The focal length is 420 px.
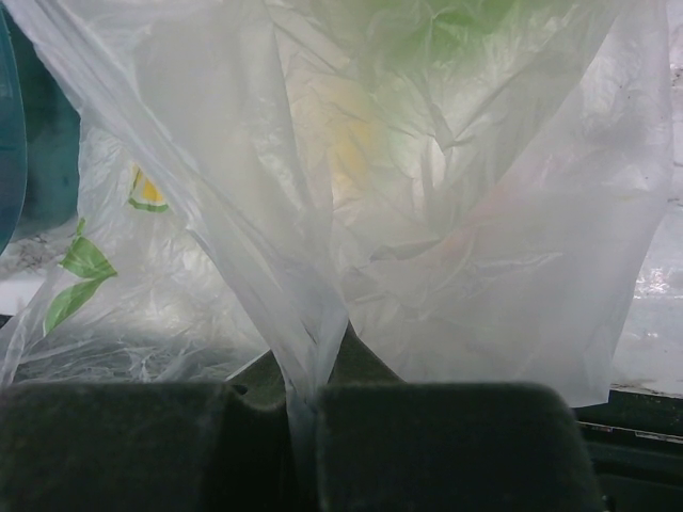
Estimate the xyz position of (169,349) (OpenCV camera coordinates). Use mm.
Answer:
(-122, 64, 291)

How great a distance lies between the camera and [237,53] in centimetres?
23.0

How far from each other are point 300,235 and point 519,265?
11.4 cm

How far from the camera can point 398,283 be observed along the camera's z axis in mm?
230

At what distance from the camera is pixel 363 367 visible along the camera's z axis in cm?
8.9

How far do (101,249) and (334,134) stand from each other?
0.654 feet

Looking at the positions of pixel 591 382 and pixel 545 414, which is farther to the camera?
pixel 591 382

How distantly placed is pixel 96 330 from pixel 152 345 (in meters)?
0.06

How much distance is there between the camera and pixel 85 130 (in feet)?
0.99

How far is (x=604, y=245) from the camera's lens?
7.63 inches

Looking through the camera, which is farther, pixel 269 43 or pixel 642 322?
pixel 269 43

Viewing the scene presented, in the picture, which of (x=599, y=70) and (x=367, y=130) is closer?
(x=599, y=70)

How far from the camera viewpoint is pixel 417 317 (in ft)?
0.75

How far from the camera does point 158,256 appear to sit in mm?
291

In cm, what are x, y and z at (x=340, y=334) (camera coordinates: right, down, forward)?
(-0.1, 2.0, 11.2)

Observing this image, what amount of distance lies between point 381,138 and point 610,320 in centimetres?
14.6

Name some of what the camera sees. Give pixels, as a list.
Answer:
- clear plastic bag [427, 235]

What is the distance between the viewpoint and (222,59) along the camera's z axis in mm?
230
